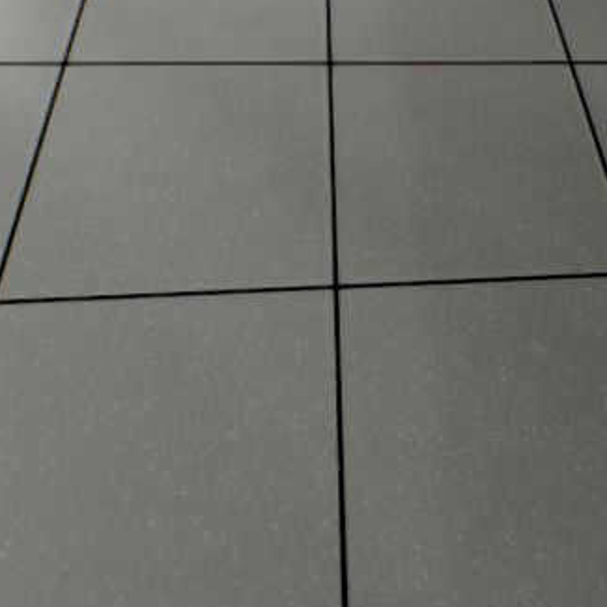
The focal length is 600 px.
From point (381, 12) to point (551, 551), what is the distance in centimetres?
106

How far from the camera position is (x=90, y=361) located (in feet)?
3.04

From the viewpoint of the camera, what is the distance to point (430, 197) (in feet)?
3.29

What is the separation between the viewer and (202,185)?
105 cm

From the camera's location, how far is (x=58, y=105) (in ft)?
3.77

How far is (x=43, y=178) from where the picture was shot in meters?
1.08

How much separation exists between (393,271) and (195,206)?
35 cm

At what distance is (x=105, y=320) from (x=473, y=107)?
74 cm

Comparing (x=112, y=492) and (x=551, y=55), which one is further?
(x=551, y=55)

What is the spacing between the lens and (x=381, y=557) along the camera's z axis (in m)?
0.78

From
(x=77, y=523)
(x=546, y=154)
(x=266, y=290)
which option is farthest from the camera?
(x=546, y=154)

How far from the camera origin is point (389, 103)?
1102 mm

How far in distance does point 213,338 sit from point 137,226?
9.5 inches

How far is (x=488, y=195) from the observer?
99 cm

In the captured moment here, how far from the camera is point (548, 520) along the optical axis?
2.54ft

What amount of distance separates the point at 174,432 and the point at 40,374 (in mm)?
211

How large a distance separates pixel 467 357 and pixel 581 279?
0.24 m

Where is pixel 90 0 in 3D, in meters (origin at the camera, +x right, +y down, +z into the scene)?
(-0.43, -0.63, 1.27)

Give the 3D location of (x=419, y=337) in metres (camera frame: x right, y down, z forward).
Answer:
(0.18, 0.05, 0.90)

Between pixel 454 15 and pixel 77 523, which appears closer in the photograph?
pixel 77 523

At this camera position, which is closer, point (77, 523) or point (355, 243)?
point (77, 523)

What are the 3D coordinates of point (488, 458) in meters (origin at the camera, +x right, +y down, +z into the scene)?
(0.26, 0.21, 0.81)

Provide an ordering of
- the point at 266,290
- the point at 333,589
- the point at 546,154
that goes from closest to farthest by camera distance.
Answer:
the point at 333,589, the point at 266,290, the point at 546,154
